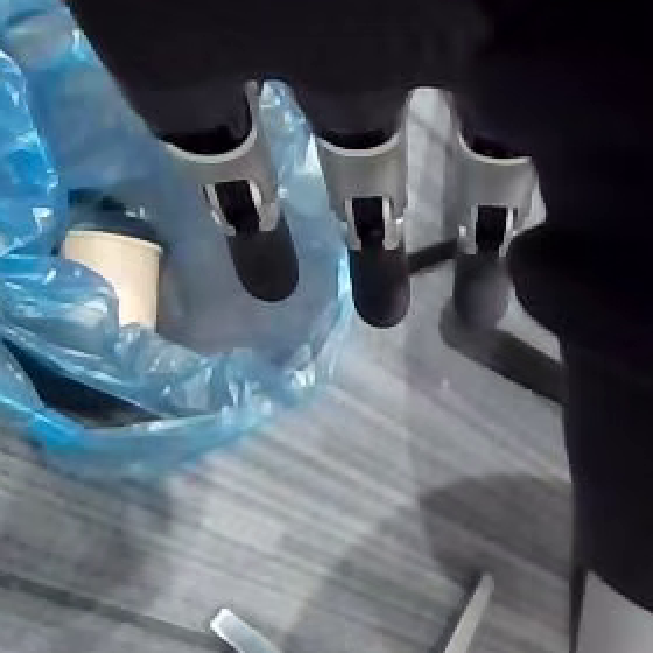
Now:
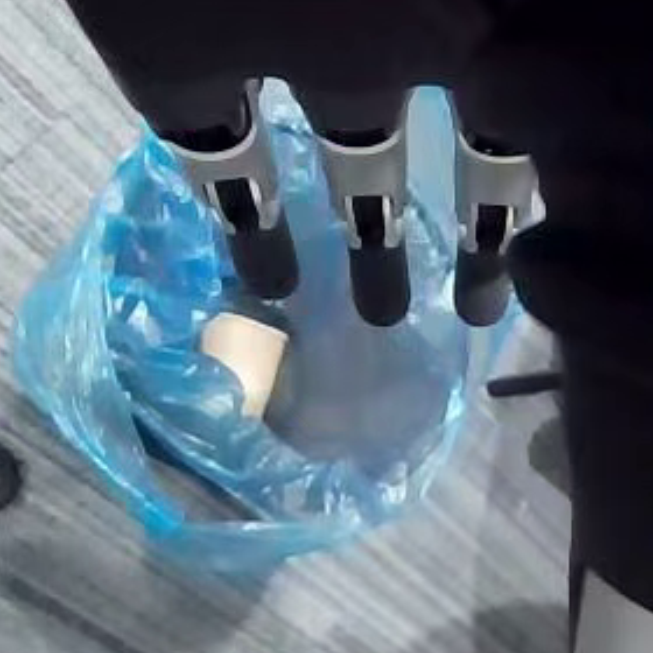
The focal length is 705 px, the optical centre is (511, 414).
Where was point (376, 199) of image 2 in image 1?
on the gripper
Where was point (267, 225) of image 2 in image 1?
on the gripper
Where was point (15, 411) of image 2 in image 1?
out of view
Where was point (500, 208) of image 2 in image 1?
on the gripper
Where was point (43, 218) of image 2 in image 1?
out of view
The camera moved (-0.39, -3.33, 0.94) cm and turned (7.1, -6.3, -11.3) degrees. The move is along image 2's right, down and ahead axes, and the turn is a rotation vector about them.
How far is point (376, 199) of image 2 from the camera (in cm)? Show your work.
Match in image 1: it moves with the camera, so can't triangulate
Depth by eye: about 15.0 cm
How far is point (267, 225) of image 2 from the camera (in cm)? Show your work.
Match in image 1: it moves with the camera, so can't triangulate
Depth by eye: about 14.9 cm
